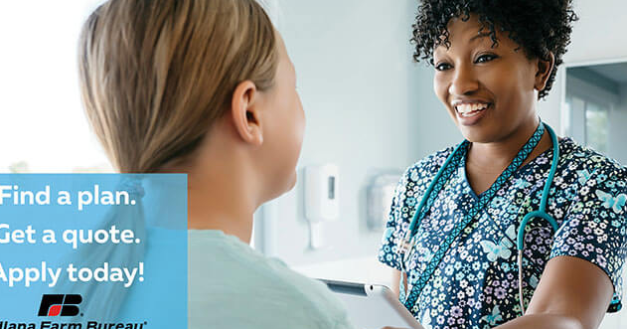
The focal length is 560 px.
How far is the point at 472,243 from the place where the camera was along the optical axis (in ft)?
3.53

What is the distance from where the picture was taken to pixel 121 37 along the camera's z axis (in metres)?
0.55

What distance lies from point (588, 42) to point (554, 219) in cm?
195

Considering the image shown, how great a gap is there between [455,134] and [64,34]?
1.97 m

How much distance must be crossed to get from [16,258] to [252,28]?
1.39 meters

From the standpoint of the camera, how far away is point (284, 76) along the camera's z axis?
0.63 metres

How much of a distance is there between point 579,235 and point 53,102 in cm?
155

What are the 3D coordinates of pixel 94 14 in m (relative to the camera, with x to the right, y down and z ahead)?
(-0.22, -0.15, 0.58)

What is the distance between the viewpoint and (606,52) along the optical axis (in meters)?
2.59

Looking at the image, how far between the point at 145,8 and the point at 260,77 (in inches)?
5.2

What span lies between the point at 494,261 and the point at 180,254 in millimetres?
703

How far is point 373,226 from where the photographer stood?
2797 millimetres

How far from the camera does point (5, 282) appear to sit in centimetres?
161

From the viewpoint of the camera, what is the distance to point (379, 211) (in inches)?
110

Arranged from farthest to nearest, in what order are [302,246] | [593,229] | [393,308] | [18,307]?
[302,246], [18,307], [593,229], [393,308]

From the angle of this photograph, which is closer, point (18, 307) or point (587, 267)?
point (587, 267)

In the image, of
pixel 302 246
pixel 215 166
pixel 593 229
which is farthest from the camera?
pixel 302 246

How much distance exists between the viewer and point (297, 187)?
239 cm

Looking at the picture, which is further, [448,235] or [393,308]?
[448,235]

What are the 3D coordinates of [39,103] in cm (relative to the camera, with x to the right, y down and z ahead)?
(-85, -19, 174)

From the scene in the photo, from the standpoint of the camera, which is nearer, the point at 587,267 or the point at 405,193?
the point at 587,267

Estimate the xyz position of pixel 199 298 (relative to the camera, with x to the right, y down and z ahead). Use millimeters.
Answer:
(-97, 114, 481)

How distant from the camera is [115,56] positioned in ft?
1.80
